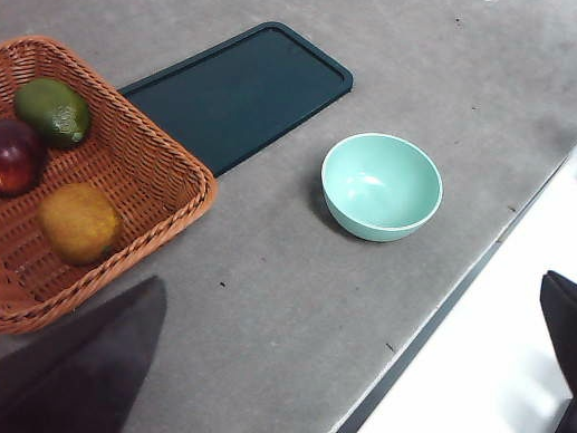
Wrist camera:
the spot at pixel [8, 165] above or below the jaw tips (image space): above
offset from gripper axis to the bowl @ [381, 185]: 3 cm right, 14 cm down
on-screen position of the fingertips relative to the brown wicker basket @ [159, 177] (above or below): below
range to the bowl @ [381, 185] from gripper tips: 42 cm
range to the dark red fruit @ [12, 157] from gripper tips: 43 cm
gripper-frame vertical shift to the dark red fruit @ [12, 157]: 7 cm down
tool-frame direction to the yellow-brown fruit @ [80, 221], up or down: down
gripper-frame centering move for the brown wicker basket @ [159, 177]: 19 cm left, 11 cm down
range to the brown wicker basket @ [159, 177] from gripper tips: 40 cm
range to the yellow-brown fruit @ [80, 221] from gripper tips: 36 cm
